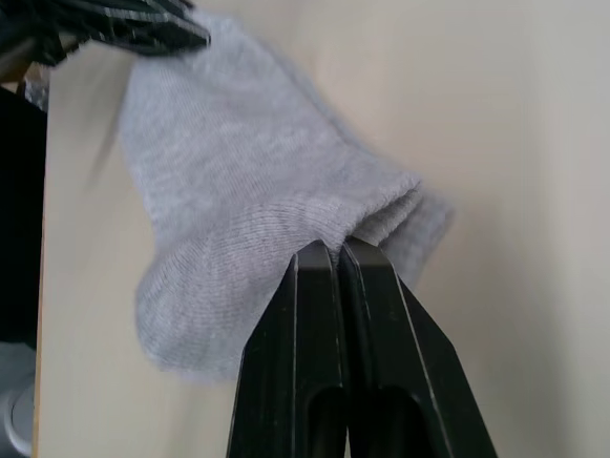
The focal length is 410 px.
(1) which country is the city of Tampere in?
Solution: Finland
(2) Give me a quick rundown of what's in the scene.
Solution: A light grey knitted item, which looks like a sock, is over a pale tabletop. Black gripper jaws in the foreground are at its ribbed edge, and another black gripper is at its far end in the top left. Some dark and greyish things are partly visible past the table's left edge.
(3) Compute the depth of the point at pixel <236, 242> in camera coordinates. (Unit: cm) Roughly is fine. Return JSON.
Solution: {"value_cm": 11}
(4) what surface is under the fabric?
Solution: A plain, pale beige tabletop
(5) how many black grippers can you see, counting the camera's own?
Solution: Two
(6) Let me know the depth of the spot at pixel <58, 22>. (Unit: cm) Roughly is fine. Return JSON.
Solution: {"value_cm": 19}
